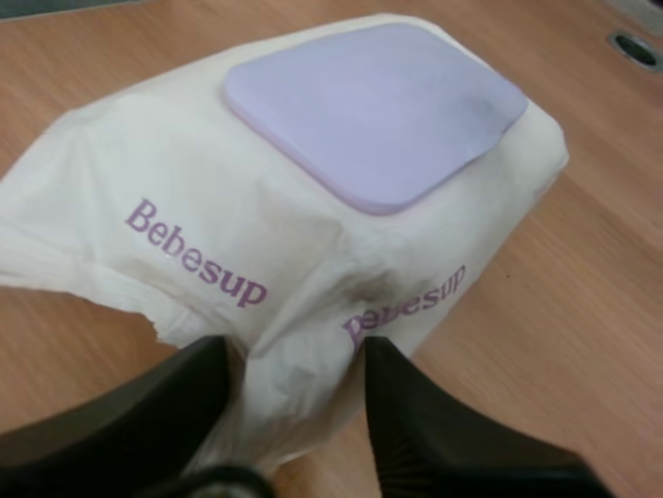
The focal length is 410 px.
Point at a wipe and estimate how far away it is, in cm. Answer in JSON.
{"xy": [150, 206], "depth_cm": 11.0}
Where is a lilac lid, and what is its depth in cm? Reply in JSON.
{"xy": [380, 109], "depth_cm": 12.7}
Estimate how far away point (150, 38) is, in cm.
23.7
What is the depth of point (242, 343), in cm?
10.7
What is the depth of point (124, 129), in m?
0.113
